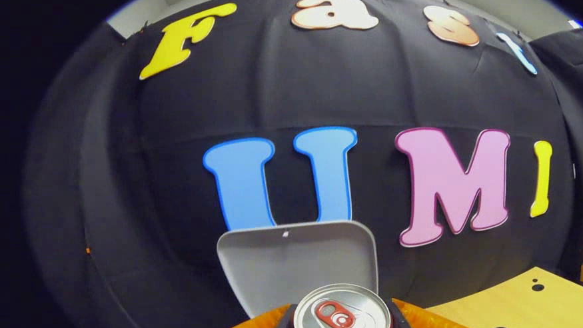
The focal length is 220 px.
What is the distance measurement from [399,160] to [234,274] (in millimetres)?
403

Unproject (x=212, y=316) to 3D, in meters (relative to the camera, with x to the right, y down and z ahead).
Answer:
(-0.294, 0.517, 0.484)

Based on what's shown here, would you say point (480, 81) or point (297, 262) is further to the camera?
point (480, 81)

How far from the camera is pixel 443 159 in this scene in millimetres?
401

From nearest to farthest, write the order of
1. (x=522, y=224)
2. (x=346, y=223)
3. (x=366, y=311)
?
(x=366, y=311) → (x=346, y=223) → (x=522, y=224)

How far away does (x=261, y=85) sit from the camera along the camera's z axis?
46.9 cm

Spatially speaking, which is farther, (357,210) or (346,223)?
(357,210)

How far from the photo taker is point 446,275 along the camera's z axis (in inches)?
15.74

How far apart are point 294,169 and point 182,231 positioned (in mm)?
354

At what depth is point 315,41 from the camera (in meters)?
0.454

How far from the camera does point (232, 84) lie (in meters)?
0.477

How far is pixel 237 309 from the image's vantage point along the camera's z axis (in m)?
0.480

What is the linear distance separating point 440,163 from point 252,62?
0.527 metres

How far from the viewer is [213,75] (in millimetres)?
486

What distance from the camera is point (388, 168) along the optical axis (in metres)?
0.427

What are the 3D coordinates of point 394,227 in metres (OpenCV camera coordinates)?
(0.232, 0.161, 0.426)

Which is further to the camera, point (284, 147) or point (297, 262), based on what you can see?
point (284, 147)

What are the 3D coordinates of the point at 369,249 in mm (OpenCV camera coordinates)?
(87, 110, 213)

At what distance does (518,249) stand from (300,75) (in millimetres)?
907

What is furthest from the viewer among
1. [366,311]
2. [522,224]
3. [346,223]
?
[522,224]

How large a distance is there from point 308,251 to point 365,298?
0.121 m

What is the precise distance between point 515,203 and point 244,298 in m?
0.737

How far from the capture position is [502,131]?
0.364 meters
